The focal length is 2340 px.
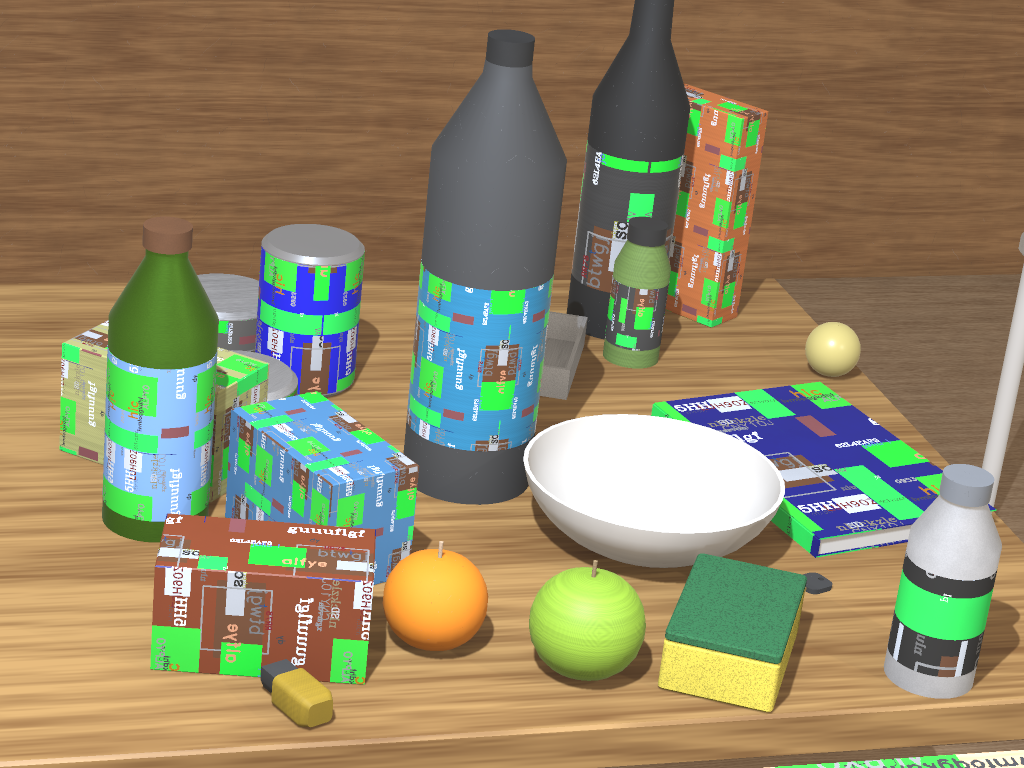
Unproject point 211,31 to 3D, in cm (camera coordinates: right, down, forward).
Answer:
(-48.7, -57.1, 379.8)

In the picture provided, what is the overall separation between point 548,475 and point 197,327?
0.27m

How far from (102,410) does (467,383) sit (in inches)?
9.57

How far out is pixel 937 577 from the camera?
1369mm

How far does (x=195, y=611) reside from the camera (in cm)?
132.4

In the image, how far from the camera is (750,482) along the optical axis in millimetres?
1568

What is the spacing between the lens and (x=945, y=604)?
1.37 metres

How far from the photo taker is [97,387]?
1.54 metres

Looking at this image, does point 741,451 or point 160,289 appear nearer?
point 160,289

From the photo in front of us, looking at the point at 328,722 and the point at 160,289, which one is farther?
the point at 160,289

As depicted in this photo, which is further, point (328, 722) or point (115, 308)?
point (115, 308)

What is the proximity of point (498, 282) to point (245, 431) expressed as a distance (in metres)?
0.19

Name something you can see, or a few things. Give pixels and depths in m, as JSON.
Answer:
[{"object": "plug", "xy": [297, 693], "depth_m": 1.297}, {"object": "sponge", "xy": [732, 632], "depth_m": 1.367}]

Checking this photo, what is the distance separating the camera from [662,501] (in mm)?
1589

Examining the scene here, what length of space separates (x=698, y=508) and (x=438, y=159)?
0.30 m

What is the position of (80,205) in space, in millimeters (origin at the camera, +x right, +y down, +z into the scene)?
(-710, -294, 3857)

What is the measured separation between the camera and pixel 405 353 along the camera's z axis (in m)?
1.79

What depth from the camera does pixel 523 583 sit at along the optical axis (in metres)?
1.48
